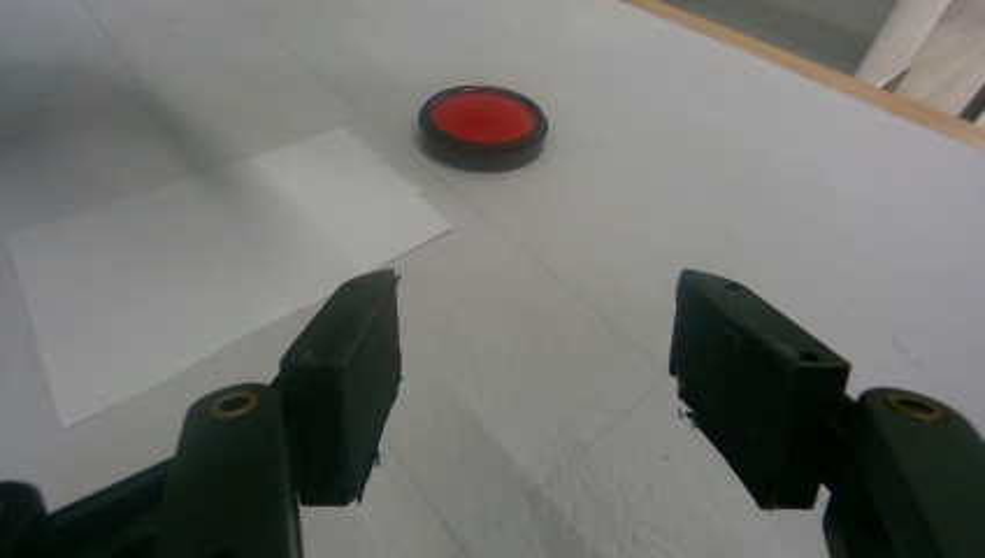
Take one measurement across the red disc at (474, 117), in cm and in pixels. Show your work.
True size ≈ 5.3 cm
Endpoints: (433, 117), (533, 117)
Size in the image = 533 - 433 = 100 px
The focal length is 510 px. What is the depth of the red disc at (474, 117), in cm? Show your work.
Depth = focal length · true size / size in the image = 510 · 5.3 / 100 = 27.0 cm
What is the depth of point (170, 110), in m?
0.273
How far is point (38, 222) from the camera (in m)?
0.208
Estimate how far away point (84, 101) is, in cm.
27.2
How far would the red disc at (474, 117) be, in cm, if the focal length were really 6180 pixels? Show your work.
Depth = focal length · true size / size in the image = 6180 · 5.3 / 100 = 327.5 cm
